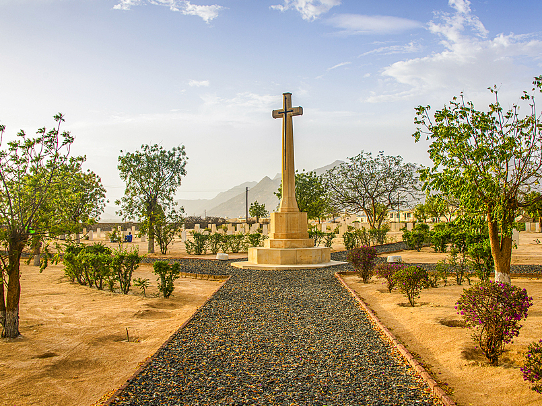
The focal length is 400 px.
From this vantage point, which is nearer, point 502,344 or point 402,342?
point 502,344

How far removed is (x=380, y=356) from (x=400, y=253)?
16.0m

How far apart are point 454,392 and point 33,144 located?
6.44m

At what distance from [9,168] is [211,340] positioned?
387 cm

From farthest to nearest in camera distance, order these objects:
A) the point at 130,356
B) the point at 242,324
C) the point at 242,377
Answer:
the point at 242,324, the point at 130,356, the point at 242,377

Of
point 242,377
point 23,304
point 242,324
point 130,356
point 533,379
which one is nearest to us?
point 533,379

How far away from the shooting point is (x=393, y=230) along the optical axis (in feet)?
135

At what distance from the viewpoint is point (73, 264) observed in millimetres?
10732

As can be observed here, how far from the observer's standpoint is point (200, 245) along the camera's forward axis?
20.3 meters

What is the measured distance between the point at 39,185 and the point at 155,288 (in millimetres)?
5412

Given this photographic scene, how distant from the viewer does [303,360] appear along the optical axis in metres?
4.70

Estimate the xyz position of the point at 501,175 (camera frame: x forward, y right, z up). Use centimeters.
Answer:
(758, 449, 54)

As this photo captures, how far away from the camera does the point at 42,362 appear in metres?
4.86

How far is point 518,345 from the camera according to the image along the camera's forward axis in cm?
496

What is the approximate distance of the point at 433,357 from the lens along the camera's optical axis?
4.79m

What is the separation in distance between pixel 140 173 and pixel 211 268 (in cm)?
943

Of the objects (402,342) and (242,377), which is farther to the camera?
(402,342)

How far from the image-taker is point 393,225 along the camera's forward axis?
42885 mm

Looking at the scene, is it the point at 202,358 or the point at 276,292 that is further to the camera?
the point at 276,292

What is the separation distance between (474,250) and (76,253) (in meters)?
10.6

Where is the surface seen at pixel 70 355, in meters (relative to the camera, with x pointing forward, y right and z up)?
(5.14, -2.52, -1.93)

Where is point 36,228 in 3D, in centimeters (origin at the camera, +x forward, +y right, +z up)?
(576, -330, -37)

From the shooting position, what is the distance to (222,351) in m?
5.09
